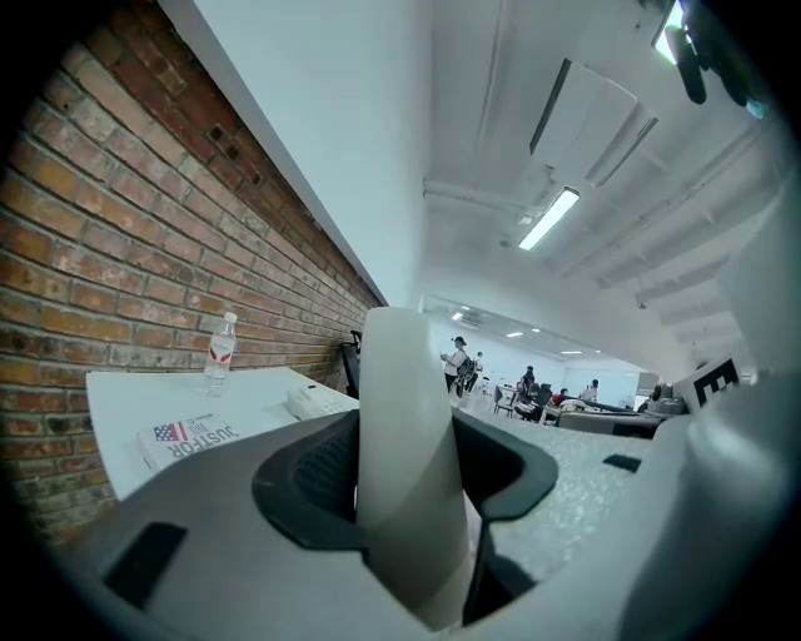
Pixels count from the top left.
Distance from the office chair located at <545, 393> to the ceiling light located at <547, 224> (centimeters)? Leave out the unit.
344

